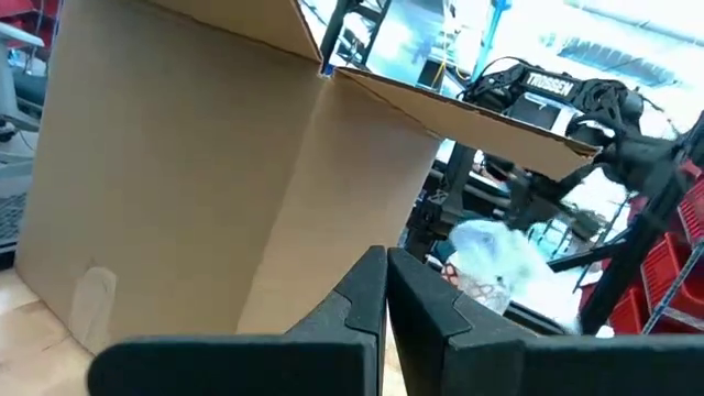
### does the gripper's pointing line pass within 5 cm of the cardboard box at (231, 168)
no

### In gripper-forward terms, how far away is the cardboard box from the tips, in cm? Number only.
12.6

